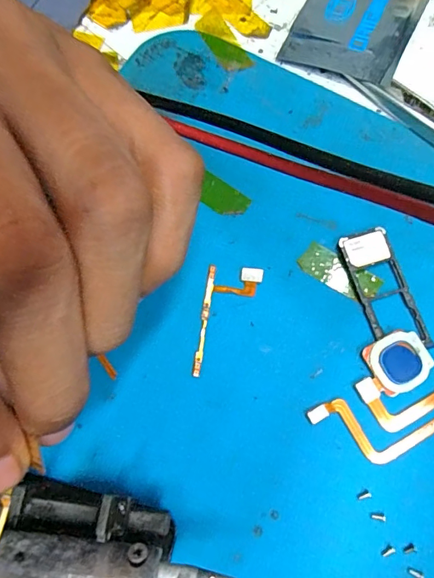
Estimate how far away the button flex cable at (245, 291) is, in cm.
12.6
